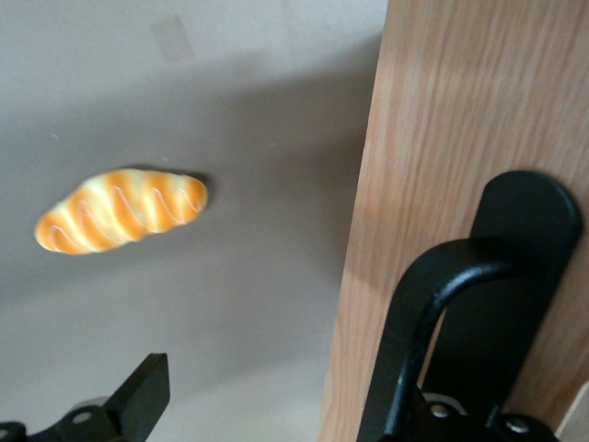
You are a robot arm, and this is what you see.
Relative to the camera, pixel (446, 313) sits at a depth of 12.6 cm.
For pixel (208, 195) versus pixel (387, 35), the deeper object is pixel (208, 195).
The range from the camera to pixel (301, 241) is 39.5 cm.
